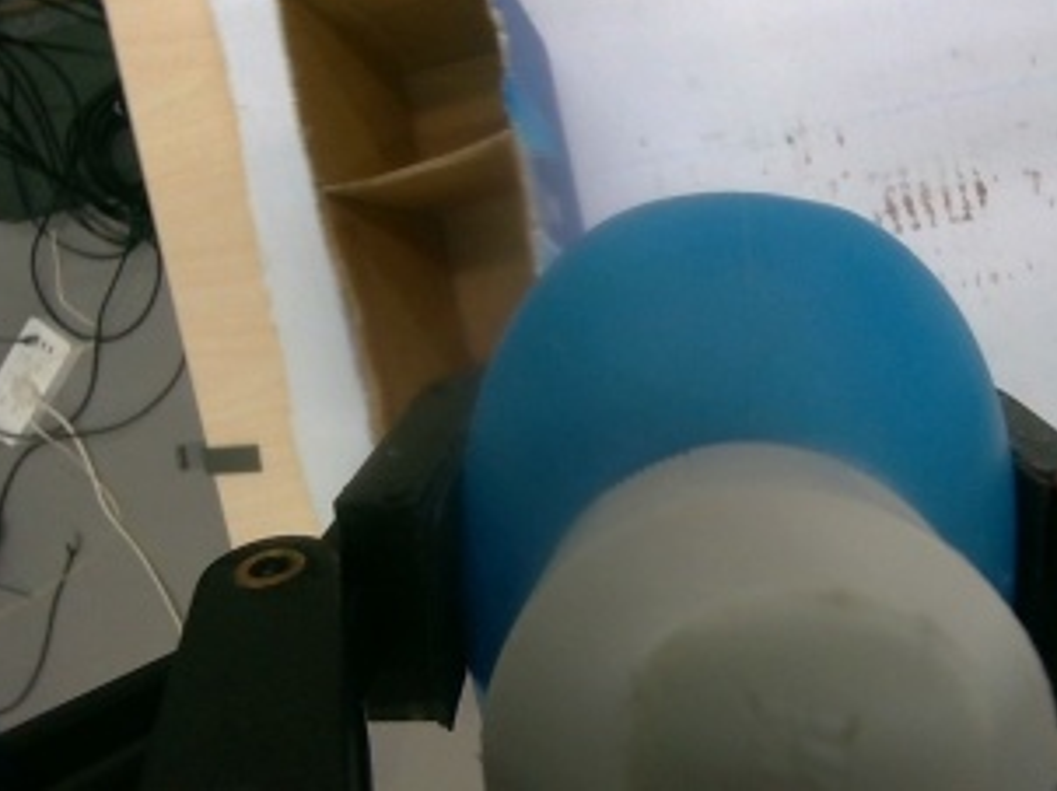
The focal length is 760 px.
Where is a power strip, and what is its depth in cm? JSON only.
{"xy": [29, 379], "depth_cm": 131.7}
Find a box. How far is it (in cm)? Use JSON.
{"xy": [442, 169], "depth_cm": 36.2}
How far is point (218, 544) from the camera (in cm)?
132.3
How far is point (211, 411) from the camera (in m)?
0.575
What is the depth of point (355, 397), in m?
0.546
